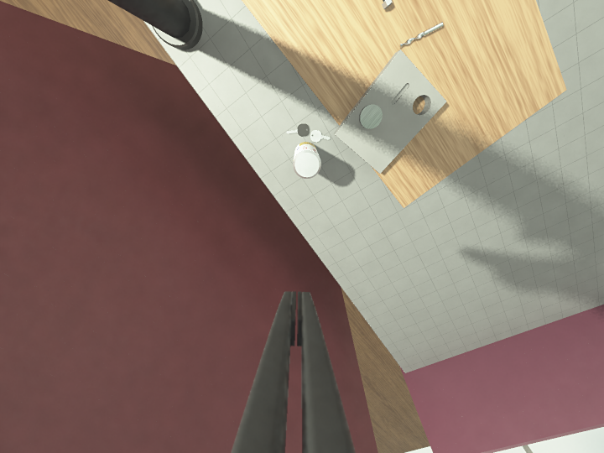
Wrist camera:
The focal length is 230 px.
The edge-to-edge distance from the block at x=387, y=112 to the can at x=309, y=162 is 4.9 centimetres.
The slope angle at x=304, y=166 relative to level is 0 deg.
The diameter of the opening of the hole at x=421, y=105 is 3.7 centimetres.
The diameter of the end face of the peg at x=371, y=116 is 4.6 centimetres.
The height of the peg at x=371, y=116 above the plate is 1.1 centimetres.
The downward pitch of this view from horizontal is 63 deg.
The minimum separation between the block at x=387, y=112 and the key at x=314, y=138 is 1.1 centimetres.
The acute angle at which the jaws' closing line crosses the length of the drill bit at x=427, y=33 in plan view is 26 deg.
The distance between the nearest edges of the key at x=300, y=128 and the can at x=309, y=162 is 1.2 centimetres.
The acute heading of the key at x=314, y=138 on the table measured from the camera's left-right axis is 10 deg.
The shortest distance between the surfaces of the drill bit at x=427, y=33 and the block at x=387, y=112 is 0.9 centimetres.
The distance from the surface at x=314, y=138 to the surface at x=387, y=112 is 16.3 centimetres.
